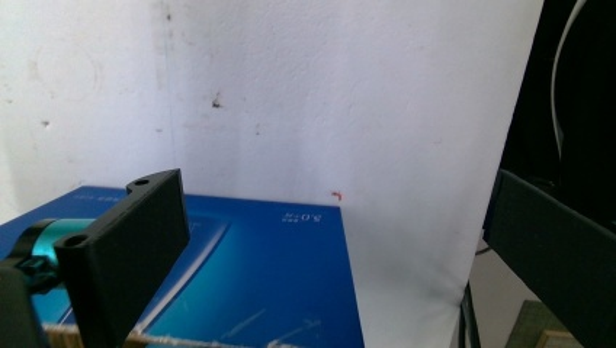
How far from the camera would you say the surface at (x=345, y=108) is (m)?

Approximately 0.27 m.

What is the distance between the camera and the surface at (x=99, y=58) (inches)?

It's 10 in away.

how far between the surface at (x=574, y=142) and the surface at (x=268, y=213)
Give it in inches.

Around 12 in, point to point.

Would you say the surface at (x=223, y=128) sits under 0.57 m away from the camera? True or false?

true

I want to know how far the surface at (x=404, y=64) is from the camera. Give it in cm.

26 cm or so.

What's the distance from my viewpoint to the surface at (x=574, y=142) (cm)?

Somewhere near 31 cm.

